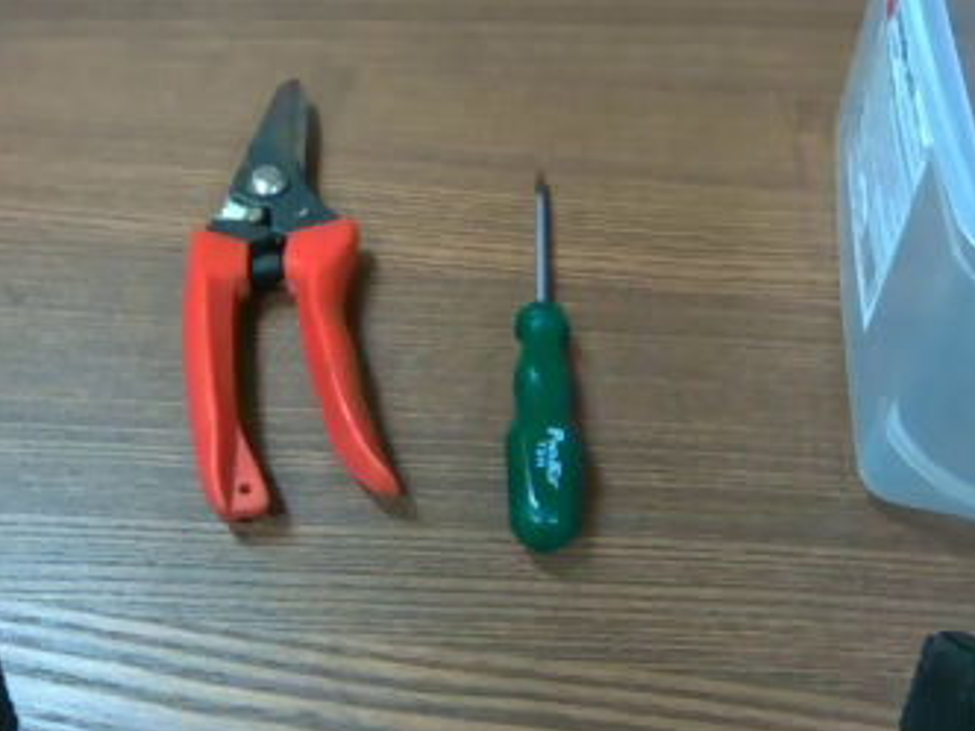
Operator: How far away is the pliers @ (324,286) from the hand's fingertips? Tell me briefly.
Robot: Straight-line range from the fingertips to the pliers @ (324,286): 18.4 centimetres.
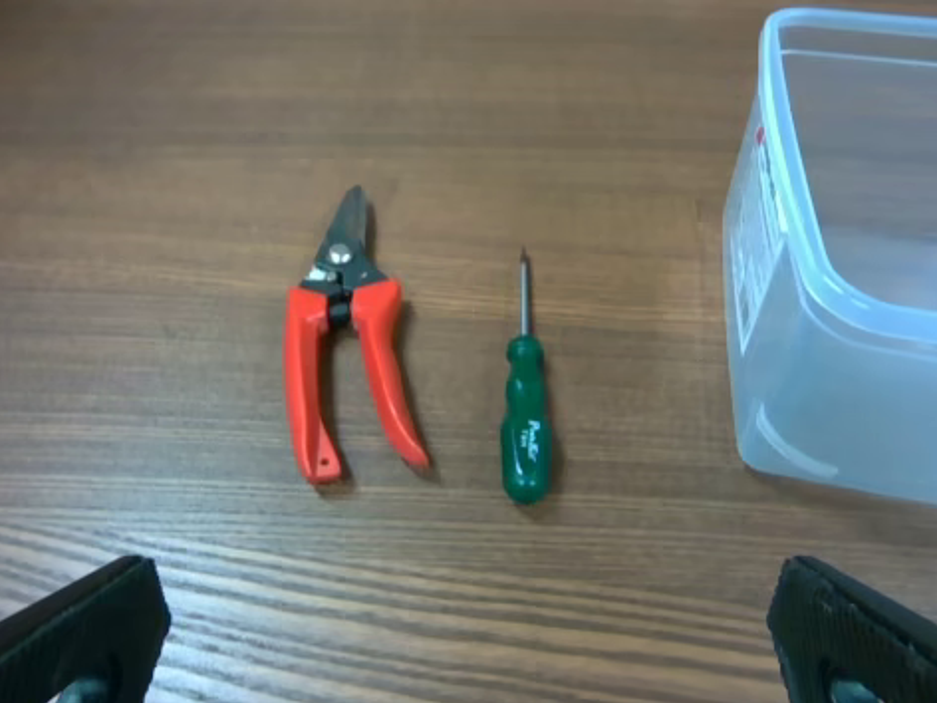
Operator: How far away is the green screwdriver from the hand's fingertips? Reply in plain English.
Robot: Straight-line range from the fingertips to the green screwdriver: 15.3 centimetres.
